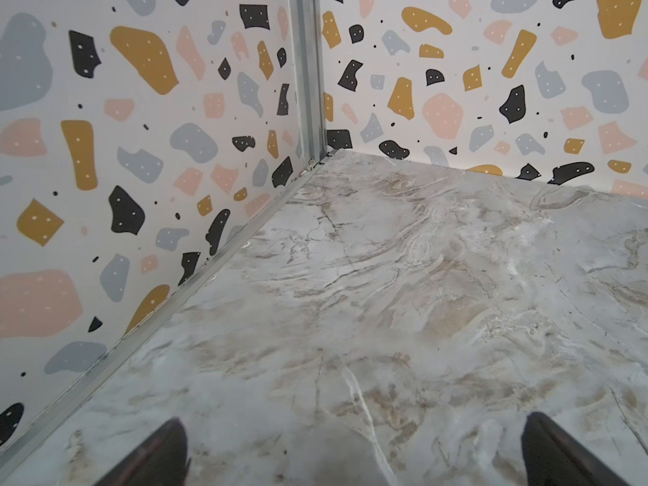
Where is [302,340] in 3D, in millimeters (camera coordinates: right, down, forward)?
(-15, 70, 262)

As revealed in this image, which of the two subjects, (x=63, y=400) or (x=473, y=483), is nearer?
(x=473, y=483)

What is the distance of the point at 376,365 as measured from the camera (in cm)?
24.0

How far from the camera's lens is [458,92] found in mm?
447

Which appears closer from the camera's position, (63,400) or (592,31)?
(63,400)

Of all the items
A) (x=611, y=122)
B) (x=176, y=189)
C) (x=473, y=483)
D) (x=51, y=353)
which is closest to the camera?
(x=473, y=483)

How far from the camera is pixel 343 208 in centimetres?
40.0

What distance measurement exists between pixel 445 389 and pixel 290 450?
0.345ft

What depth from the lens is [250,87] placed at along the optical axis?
426mm

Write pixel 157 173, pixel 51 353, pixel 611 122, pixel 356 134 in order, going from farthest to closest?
1. pixel 356 134
2. pixel 611 122
3. pixel 157 173
4. pixel 51 353

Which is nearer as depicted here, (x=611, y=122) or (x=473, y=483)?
(x=473, y=483)

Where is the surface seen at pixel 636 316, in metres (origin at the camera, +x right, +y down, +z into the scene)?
(0.252, 0.055, 0.253)

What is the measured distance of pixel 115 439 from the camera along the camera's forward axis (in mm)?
217

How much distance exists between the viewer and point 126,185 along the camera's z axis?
12.41 inches

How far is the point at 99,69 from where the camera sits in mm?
279

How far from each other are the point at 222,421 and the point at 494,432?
168 millimetres

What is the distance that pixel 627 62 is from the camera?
1.173ft

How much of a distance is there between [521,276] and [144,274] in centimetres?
35.7

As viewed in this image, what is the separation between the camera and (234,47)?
393 millimetres

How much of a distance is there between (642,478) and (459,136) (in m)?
0.40

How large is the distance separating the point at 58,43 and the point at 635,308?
47.3 cm

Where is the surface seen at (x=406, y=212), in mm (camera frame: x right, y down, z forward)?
(97, -32, 387)

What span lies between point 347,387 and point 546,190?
1.153 feet
